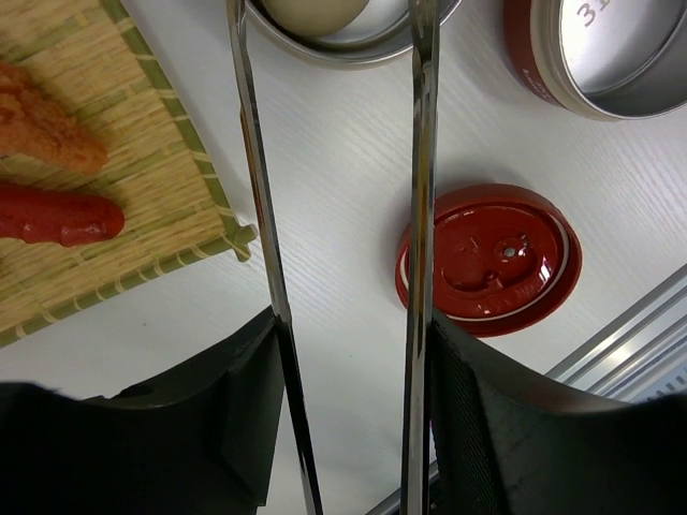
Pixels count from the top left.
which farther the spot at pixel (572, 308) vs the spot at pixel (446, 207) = the spot at pixel (572, 308)
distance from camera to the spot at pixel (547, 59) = 19.8 cm
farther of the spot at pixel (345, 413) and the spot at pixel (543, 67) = the spot at pixel (345, 413)
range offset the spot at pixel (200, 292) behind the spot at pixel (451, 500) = 18.5 cm
